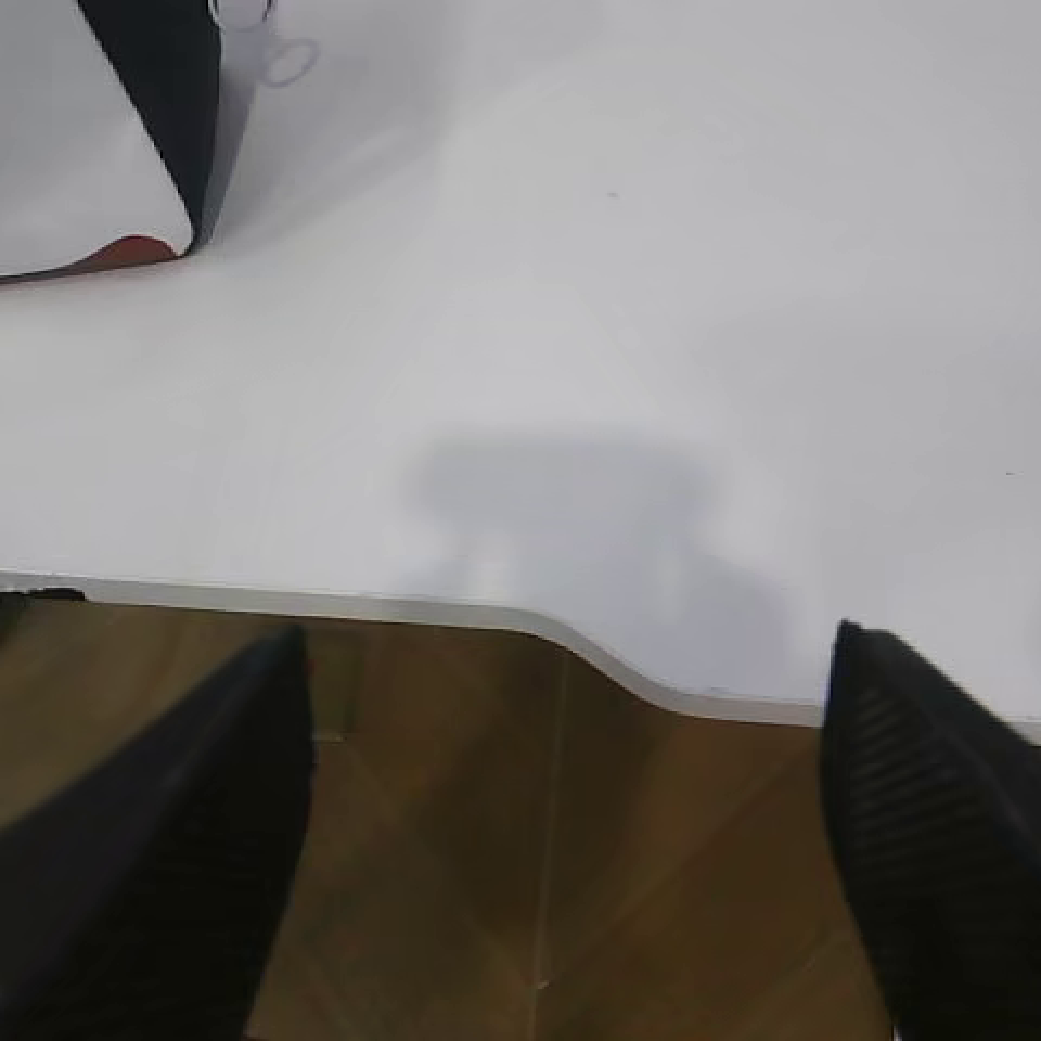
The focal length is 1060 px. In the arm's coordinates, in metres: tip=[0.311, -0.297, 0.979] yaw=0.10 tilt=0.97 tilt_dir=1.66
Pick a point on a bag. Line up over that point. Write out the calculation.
Bag: at (48, 124)
Spot straight below the gripper: (546, 949)
Gap right in the picture ≈ -0.169 m
Gap up in the picture ≈ 0.258 m
Picture right, in the arm's axes = (cos(yaw), sin(yaw)) = (cos(0.10), sin(0.10)) = (0.995, 0.100)
Picture up, in the arm's axes = (-sin(yaw), cos(yaw)) = (-0.100, 0.995)
Move = gap right * picture right + gap up * picture up = -0.169 * (0.995, 0.100) + 0.258 * (-0.100, 0.995) = (-0.194, 0.240) m
Goal = tip + move = (0.311, -0.297) + (-0.194, 0.240) = (0.117, -0.057) m
Distance to move = sqrt((-0.194)^2 + 0.240^2) = 0.309 m
Already lined up (within 0.02 m)? 0.309 >= 0.02, so no
